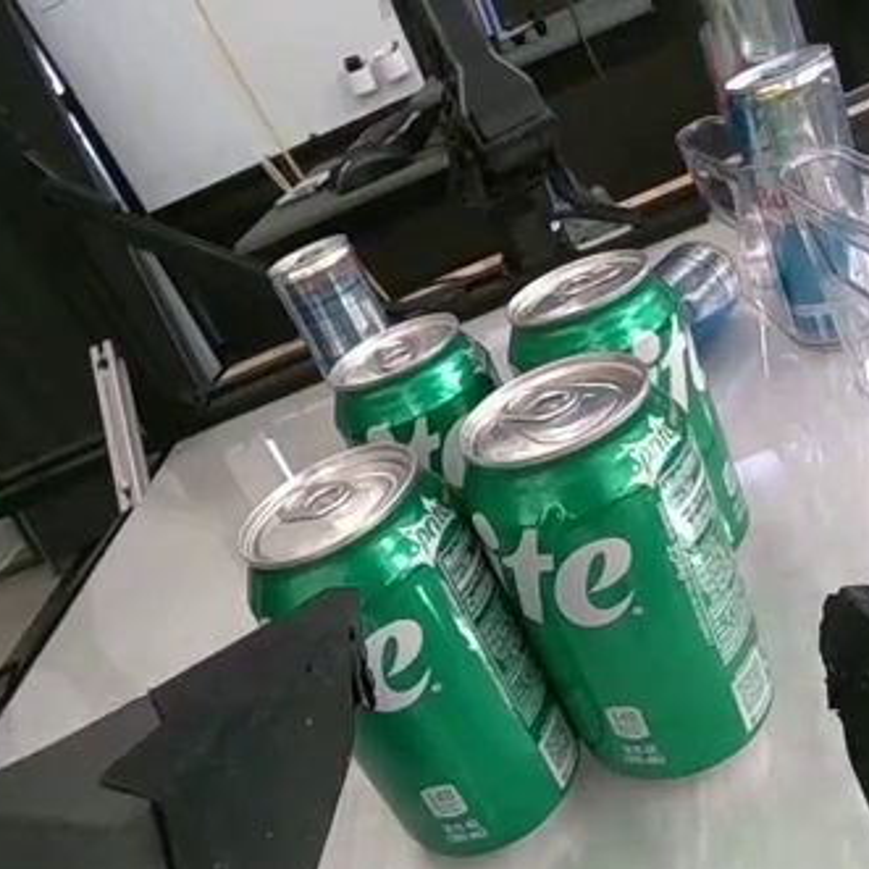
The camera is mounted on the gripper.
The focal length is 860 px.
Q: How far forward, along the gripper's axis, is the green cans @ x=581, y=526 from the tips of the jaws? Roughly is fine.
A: 4 inches.
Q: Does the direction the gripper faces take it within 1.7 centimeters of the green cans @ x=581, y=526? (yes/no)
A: No.
